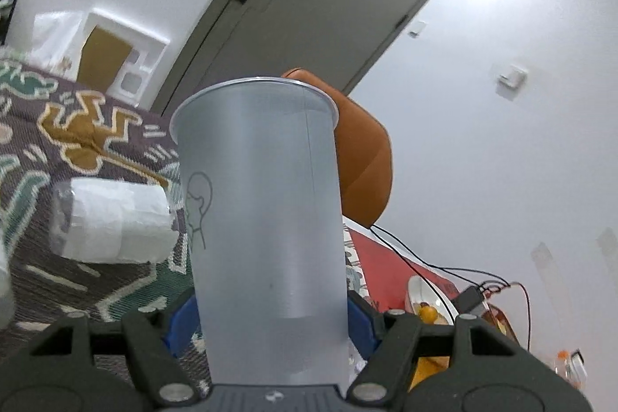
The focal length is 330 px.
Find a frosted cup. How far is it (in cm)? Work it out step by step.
Pixel: (255, 142)
Edges: (189, 240), (342, 232)
Size in the image = sqrt((342 - 189)^2 + (240 - 232)^2) = 153 px
Real size ≈ 5.8 cm
Depth = focal length * real size / size in the image = 330 * 5.8 / 153 = 12.5 cm
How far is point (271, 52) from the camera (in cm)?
148.7
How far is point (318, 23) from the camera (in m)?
1.407
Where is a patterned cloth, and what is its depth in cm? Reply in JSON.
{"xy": [46, 130], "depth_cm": 30.0}
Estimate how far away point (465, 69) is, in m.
1.023
